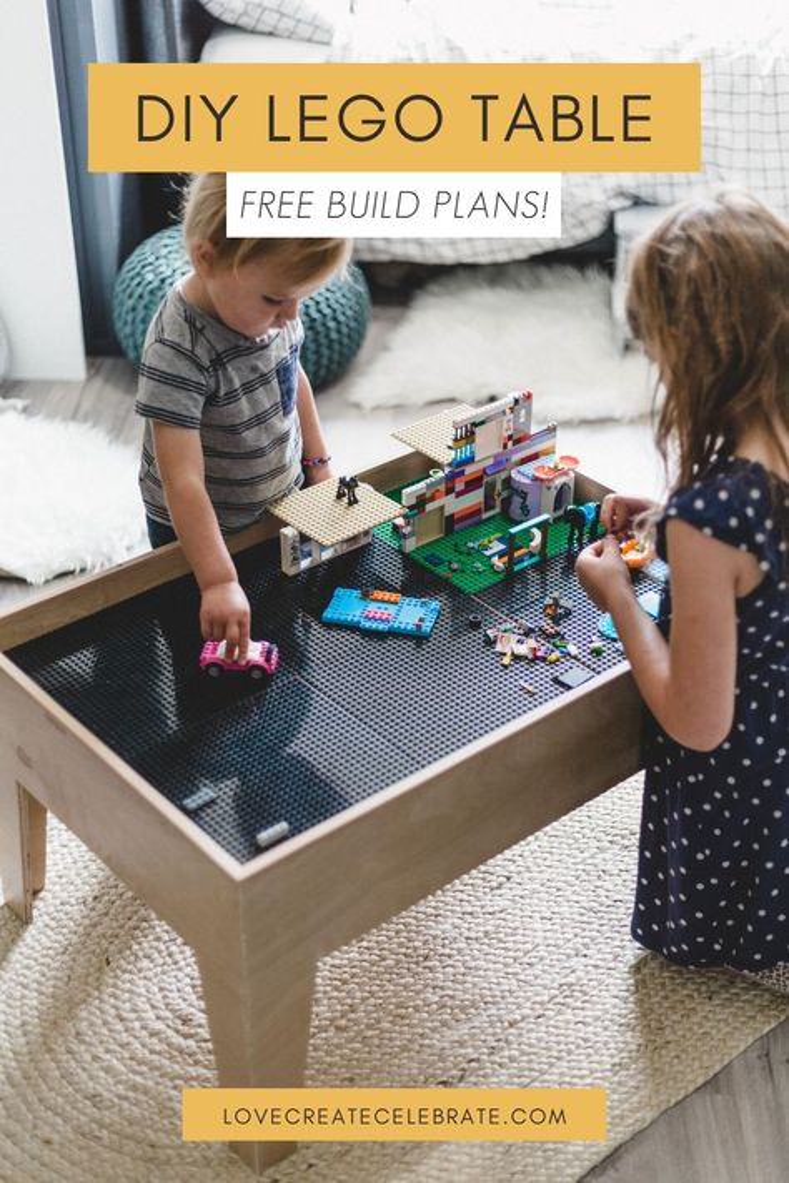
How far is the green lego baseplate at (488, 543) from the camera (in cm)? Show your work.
Edge pixels: (388, 548), (601, 495)
Actual span ≈ 22.3 cm
Span in the image = √((601 − 388)² + (548 − 495)²) = 219 px
Focal length ≈ 1410 px
Depth = focal length × actual span / span in the image = 1410 × 22.3 / 219 = 143.6 cm
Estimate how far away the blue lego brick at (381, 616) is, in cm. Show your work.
Edge pixels: (327, 604), (438, 619)
Actual span ≈ 10.6 cm
Span in the image = √((438 − 327)² + (619 − 604)²) = 112 px
Depth = focal length × actual span / span in the image = 1410 × 10.6 / 112 = 133.4 cm
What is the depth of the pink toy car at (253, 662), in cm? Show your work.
Edge pixels: (199, 659), (278, 659)
Actual span ≈ 7.1 cm
Span in the image = 278 − 199 = 79 px
Depth = focal length × actual span / span in the image = 1410 × 7.1 / 79 = 126.7 cm
